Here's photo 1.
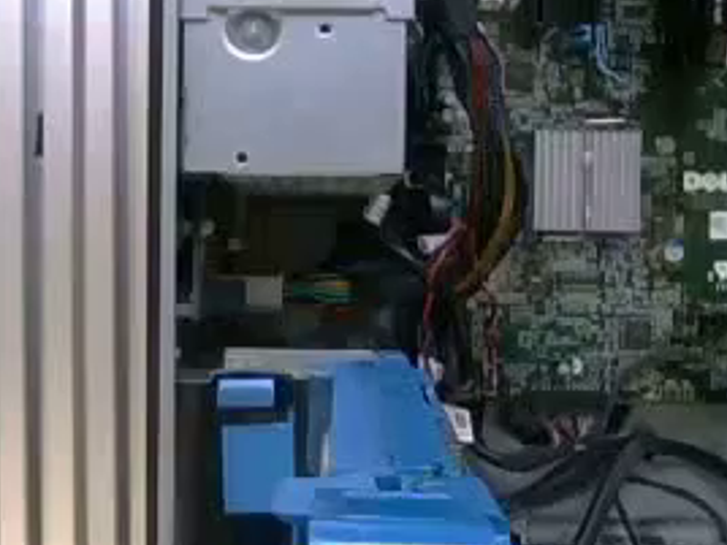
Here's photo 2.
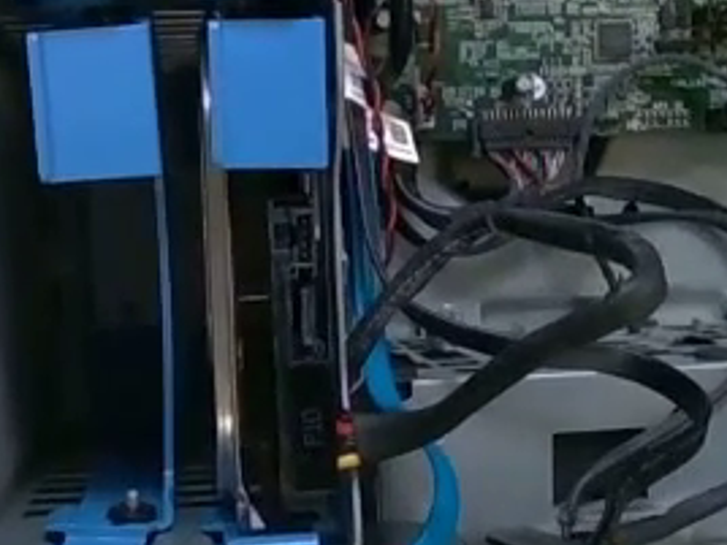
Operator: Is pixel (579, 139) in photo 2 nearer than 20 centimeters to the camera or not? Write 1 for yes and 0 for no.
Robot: 0
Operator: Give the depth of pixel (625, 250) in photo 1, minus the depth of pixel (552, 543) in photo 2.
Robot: 20.3 centimeters
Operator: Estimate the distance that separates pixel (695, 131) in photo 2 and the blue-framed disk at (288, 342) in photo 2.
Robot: approx. 20.4 centimeters
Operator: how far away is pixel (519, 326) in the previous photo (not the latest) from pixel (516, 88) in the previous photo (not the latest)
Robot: approx. 9.8 centimeters
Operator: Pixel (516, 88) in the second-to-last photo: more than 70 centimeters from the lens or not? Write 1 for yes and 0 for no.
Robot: 0
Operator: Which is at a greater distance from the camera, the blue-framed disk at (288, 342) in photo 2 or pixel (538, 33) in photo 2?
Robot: pixel (538, 33) in photo 2
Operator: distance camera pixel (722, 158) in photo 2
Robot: approx. 36.2 centimeters
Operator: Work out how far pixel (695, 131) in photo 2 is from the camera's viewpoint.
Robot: approx. 34.9 centimeters
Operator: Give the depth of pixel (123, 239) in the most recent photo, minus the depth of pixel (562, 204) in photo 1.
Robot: -12.4 centimeters
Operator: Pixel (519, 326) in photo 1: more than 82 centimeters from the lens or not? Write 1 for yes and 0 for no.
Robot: 0
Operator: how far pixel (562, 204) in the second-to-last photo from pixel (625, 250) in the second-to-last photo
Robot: approx. 3.4 centimeters
